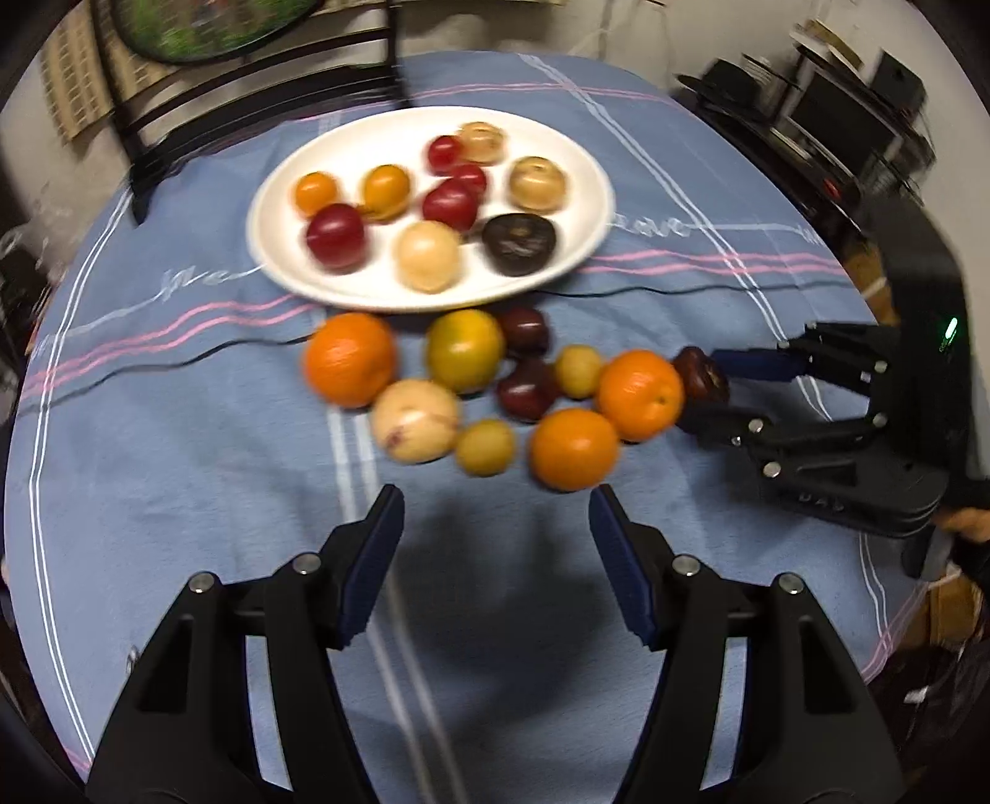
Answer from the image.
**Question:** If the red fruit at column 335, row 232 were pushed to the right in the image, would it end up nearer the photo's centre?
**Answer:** Yes.

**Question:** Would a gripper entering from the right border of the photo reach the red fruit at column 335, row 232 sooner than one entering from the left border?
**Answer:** No.

